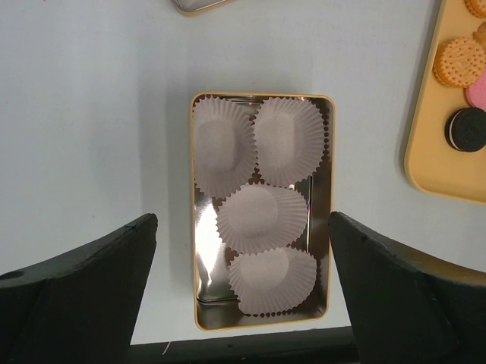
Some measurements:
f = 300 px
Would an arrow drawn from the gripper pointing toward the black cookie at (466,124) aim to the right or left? right
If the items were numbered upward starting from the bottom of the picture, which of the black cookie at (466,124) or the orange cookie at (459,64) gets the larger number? the orange cookie
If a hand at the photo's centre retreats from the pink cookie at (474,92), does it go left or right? left
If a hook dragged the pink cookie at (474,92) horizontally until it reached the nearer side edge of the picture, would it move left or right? right
